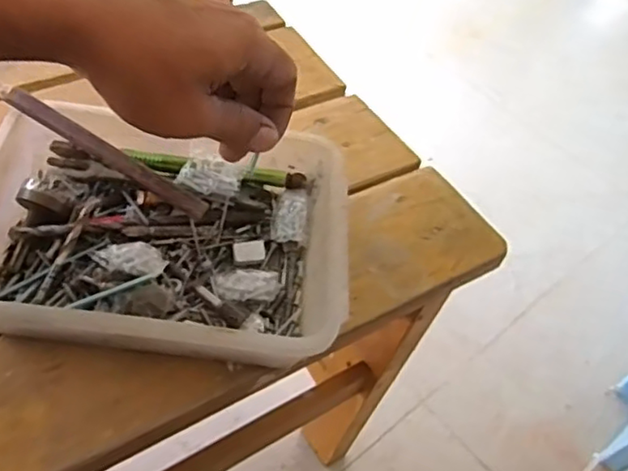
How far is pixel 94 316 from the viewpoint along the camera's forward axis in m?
0.314

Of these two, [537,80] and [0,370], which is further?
[537,80]

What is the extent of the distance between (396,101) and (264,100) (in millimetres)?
889

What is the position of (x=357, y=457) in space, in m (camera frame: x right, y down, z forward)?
(0.054, 0.279, 0.781)

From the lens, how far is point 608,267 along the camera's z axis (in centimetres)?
104.7

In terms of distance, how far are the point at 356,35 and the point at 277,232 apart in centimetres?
101.8

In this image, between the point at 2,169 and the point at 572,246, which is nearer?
the point at 2,169

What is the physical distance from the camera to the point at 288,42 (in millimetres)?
595

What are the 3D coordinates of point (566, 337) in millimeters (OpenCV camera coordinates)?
(364, 149, 938)

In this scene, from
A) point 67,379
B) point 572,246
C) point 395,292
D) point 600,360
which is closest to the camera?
point 67,379

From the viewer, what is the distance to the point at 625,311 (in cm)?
100.2

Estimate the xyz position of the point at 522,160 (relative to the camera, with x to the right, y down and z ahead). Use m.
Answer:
(0.379, -0.136, 1.190)

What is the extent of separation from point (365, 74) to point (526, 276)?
0.494 m

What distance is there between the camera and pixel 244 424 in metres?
0.527

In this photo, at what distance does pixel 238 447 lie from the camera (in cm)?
54.0

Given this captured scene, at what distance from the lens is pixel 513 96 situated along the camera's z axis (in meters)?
1.327

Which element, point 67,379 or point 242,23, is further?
point 67,379

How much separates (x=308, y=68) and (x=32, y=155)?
0.268m

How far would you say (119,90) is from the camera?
0.952ft

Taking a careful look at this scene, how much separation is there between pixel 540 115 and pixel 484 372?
62.7 cm

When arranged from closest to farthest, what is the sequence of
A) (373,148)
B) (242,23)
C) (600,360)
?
(242,23) < (373,148) < (600,360)

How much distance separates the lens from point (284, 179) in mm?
434

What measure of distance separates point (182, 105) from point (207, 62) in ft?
0.079
